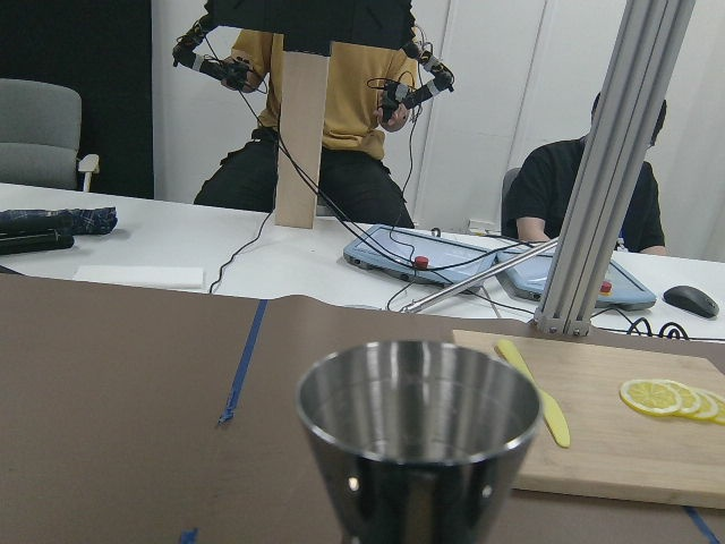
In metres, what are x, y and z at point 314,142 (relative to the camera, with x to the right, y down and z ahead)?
(-0.113, -0.306, 1.216)

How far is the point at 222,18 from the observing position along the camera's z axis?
1102 millimetres

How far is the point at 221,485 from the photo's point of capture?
40.5 centimetres

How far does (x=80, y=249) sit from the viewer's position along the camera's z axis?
1.01 metres

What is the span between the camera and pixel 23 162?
2.09 metres

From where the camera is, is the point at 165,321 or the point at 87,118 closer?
the point at 165,321

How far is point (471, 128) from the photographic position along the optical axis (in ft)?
8.16

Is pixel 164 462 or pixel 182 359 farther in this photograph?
pixel 182 359

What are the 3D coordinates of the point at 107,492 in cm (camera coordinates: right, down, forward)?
(-18.8, 16.0, 38.6)

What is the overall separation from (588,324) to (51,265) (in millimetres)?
887

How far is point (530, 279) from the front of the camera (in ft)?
3.55

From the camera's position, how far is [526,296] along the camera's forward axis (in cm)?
105.5

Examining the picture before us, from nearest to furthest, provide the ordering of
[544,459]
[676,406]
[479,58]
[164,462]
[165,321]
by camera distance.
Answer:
[164,462] < [544,459] < [676,406] < [165,321] < [479,58]

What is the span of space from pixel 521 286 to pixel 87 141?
199.0cm

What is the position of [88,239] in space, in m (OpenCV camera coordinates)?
(-0.553, -0.071, 1.061)

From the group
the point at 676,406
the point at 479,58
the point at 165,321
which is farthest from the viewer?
the point at 479,58

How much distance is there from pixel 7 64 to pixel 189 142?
0.75m

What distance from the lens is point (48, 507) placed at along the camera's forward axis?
368mm

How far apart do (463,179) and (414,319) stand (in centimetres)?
200.6

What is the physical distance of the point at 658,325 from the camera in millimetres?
1020

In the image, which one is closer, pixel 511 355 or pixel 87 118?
pixel 511 355

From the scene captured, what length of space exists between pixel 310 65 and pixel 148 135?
1393mm

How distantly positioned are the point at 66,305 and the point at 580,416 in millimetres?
580
